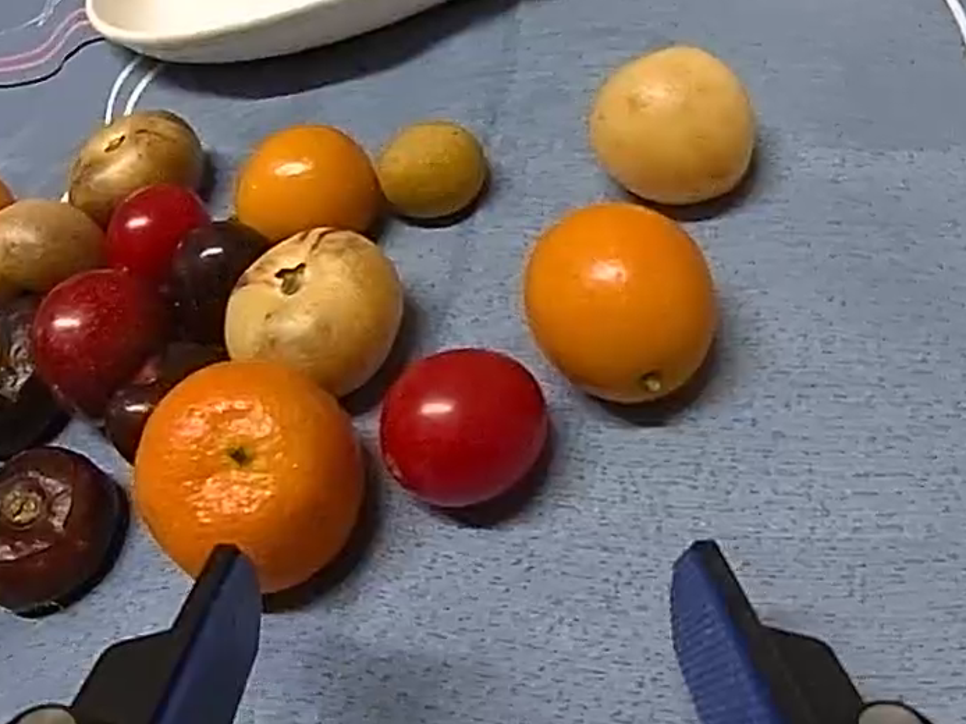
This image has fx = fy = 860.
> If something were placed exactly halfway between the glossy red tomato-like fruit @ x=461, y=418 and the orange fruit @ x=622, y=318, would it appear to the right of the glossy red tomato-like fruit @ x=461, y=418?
yes
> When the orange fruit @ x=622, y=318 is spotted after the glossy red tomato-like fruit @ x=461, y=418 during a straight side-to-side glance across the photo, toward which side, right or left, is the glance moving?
right
